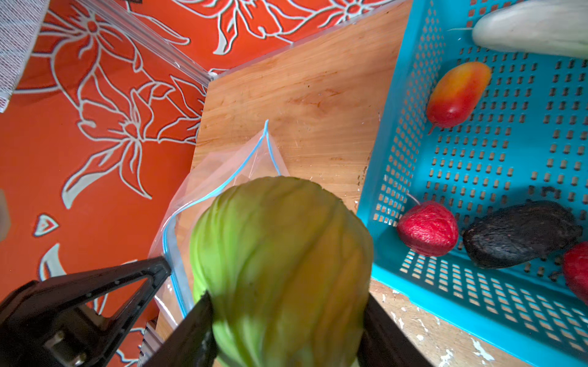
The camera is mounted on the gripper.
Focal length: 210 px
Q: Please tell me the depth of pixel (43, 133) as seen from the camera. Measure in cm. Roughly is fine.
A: Approximately 44 centimetres
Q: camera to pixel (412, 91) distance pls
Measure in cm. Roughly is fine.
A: Approximately 24 centimetres
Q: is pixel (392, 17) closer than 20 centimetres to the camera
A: No
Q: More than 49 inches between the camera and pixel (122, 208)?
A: No
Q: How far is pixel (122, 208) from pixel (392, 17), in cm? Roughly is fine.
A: Approximately 74 centimetres
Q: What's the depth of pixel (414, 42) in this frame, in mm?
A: Approximately 229 millimetres
